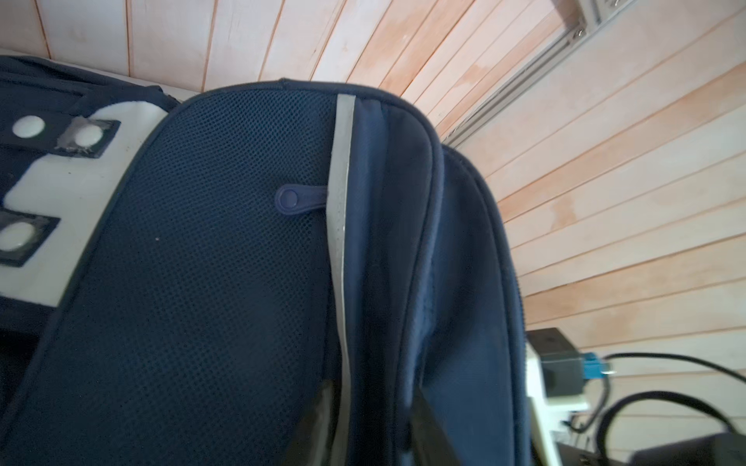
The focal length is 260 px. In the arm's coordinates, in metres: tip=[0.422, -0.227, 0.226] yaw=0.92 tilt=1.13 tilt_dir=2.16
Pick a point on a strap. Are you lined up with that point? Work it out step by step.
Strap: pixel (345, 101)
Going straight down, the gripper lands at: (364, 390)
Error right in the image ≈ -0.023 m
Error up in the image ≈ 0.124 m
Image right, in the arm's axes = (cos(yaw), sin(yaw)) = (cos(0.92), sin(0.92)) = (0.606, 0.796)
Image up, in the arm's axes = (-sin(yaw), cos(yaw)) = (-0.796, 0.606)
Move = error right × image right + error up × image up = -0.023 × (0.606, 0.796) + 0.124 × (-0.796, 0.606) = (-0.113, 0.057) m
Target = tip + move = (0.422, -0.227) + (-0.113, 0.057) = (0.309, -0.170) m
Length of the move = √((-0.113)² + 0.057²) = 0.127 m
Lined up (within 0.02 m)? 0.127 ≥ 0.02, so no
